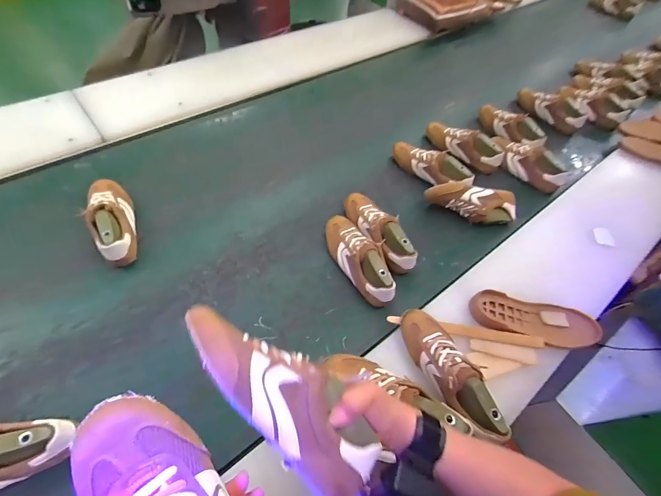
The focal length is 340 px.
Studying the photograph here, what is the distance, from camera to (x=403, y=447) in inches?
14.86

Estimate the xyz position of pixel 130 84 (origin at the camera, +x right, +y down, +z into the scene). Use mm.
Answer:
(-598, -488, 1016)

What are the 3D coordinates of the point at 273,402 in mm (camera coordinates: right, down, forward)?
(-55, 151, 330)

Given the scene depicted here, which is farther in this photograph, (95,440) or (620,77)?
(620,77)

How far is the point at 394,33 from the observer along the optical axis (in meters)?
1.54

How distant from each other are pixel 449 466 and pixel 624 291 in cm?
88.9

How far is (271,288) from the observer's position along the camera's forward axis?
754mm

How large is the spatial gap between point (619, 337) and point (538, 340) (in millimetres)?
335

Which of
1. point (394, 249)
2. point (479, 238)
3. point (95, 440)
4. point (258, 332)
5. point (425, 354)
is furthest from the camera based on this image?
point (479, 238)

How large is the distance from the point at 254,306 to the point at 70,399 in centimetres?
35.4

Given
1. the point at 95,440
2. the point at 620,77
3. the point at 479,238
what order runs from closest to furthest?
the point at 95,440, the point at 479,238, the point at 620,77

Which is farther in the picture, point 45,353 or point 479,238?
point 479,238

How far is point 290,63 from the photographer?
51.95 inches

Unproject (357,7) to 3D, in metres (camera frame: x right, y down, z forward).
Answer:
(0.155, -1.397, 1.977)

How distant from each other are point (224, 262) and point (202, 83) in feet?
2.27

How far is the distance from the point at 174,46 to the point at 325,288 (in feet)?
5.85

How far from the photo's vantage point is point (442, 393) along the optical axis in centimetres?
59.7

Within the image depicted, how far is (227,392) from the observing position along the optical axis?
32.4 cm

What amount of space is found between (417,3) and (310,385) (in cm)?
172.5

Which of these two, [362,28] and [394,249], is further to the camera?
[362,28]

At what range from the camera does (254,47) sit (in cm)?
126.5

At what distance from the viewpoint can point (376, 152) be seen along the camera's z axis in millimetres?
1064

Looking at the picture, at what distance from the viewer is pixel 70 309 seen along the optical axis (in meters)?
0.66
